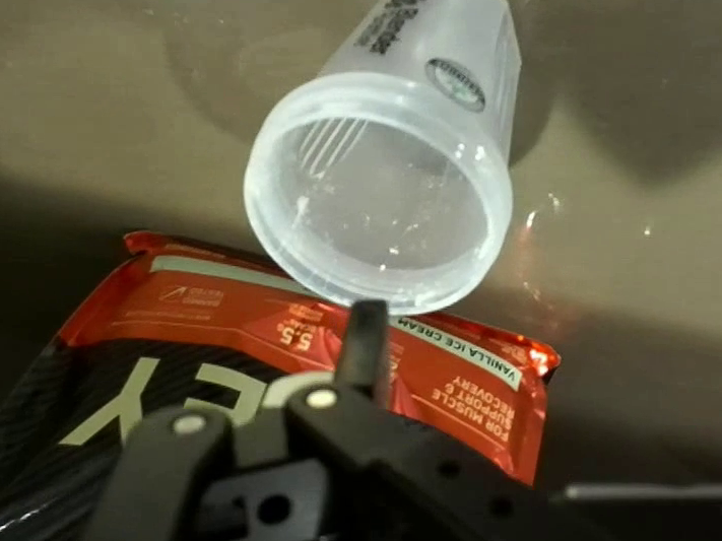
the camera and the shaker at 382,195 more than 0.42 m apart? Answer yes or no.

No

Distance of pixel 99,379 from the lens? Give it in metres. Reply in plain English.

Pixel 99,379 sits 0.404 m from the camera.

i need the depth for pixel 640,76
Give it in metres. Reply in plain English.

In this image, the depth of pixel 640,76 is roughly 0.326 m.

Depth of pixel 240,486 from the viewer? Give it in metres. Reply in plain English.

From the lens, pixel 240,486 is about 0.113 m away.

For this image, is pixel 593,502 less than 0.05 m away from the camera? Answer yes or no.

No

